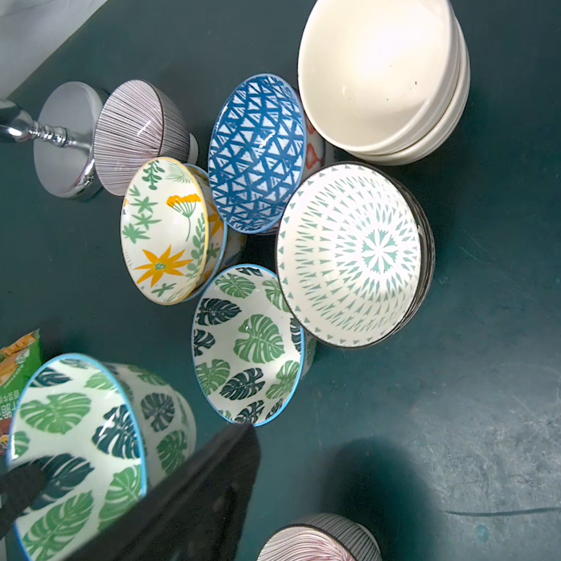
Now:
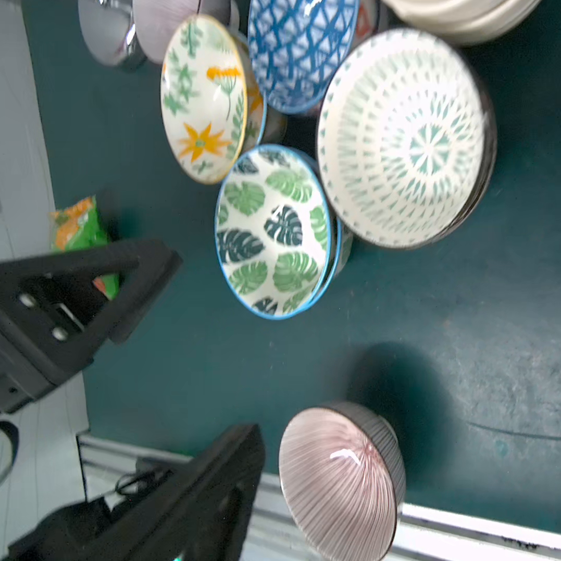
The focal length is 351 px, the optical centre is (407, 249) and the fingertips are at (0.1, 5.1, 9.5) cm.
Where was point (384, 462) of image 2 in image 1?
out of view
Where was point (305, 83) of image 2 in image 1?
[263, 203]
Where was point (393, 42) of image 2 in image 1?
[337, 172]
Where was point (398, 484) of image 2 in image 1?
out of view
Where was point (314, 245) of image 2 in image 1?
[291, 348]
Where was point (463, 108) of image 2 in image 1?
[403, 215]
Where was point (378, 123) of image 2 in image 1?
[331, 233]
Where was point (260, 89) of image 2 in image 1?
[220, 213]
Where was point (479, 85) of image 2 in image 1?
[412, 198]
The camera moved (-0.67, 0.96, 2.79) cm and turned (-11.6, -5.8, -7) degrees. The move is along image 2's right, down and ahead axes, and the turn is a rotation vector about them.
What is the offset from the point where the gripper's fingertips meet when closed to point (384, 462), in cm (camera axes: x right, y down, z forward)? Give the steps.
In image 1: out of view, so can't triangulate
Depth ≈ 24.0 cm
Right of the camera ≈ -1.6 cm
Down from the camera ≈ 13.6 cm
Offset = (right, down, depth) − fingertips = (-1.6, 13.6, 24.0) − (0.1, 5.1, 9.5) = (-1.7, 8.5, 14.5) cm
Between the fingers? no
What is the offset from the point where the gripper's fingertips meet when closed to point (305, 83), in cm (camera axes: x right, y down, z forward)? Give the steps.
In image 1: (263, 203)
Lens distortion: small, but non-square pixels can throw off triangulation
Depth ≈ 26.7 cm
Right of the camera ≈ -7.8 cm
Down from the camera ≈ -11.8 cm
Offset = (right, down, depth) − fingertips = (-7.8, -11.8, 26.7) − (0.1, 5.1, 9.5) = (-7.9, -16.9, 17.2) cm
Between the fingers? no
